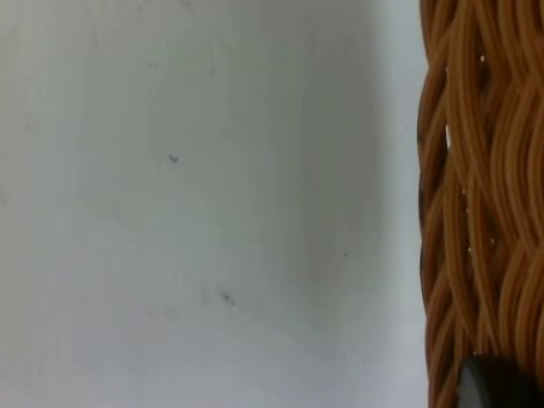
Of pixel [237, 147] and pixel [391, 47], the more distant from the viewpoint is pixel [391, 47].
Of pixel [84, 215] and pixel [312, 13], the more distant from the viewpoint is pixel [312, 13].
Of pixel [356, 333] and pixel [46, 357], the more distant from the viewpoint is pixel [356, 333].
